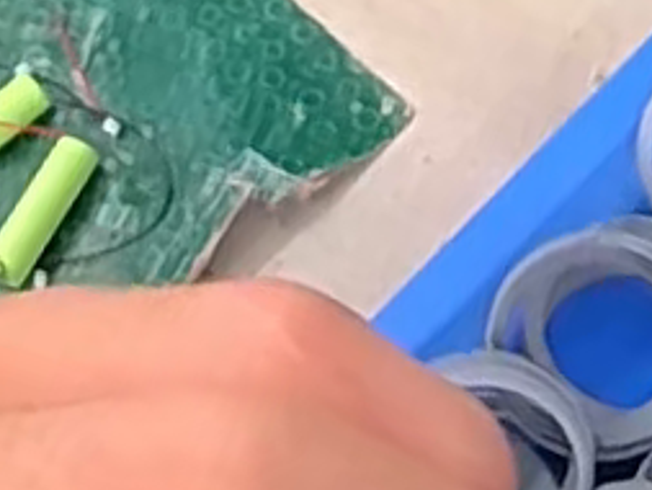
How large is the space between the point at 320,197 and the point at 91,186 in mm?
74

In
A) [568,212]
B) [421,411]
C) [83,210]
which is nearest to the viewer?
[421,411]

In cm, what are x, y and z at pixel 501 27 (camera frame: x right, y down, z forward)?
(5.8, -7.2, 48.2)

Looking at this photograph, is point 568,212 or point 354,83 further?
point 354,83

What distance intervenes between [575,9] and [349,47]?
0.249 ft

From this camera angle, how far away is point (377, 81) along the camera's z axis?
1.565 ft

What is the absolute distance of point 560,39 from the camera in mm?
477

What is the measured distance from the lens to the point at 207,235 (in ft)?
1.501

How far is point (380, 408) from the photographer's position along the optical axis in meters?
0.113

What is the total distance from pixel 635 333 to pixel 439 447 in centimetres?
32.5

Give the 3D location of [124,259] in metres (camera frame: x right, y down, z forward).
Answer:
(-0.062, 0.004, 0.462)

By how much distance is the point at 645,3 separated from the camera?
1.562ft

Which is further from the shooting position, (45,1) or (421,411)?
(45,1)

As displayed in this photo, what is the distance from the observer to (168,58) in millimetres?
490

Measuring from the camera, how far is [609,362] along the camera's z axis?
1.400ft

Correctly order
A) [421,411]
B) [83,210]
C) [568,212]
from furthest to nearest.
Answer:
[83,210], [568,212], [421,411]

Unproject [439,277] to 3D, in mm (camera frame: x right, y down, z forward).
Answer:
(32, 9, 412)

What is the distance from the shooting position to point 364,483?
9.5 cm

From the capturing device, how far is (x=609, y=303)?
17.03 inches

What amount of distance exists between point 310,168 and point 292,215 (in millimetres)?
17

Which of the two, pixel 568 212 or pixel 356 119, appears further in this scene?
pixel 356 119

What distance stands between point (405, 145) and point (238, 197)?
5.8 centimetres

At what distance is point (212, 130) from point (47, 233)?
0.061m
